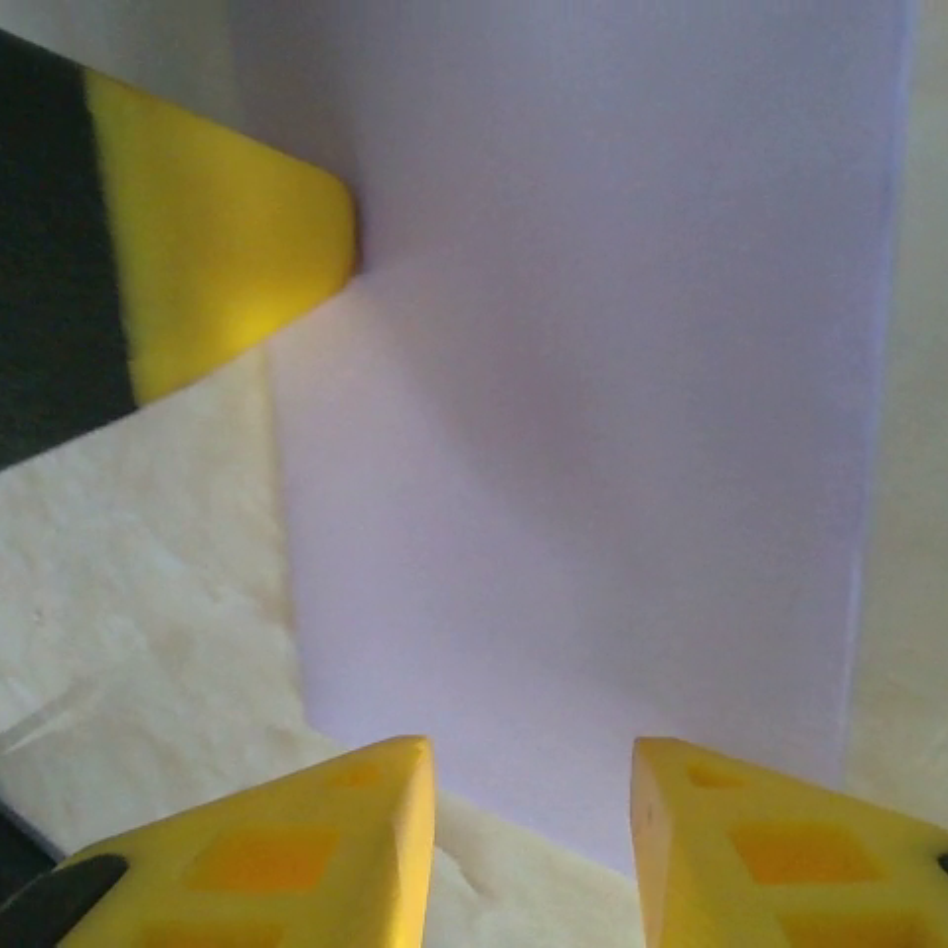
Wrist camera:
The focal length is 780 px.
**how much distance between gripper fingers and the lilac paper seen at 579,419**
~0.044 metres.

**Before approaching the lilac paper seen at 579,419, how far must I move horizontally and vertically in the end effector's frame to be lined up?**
Right: 0.006 metres / up: 0.036 metres.

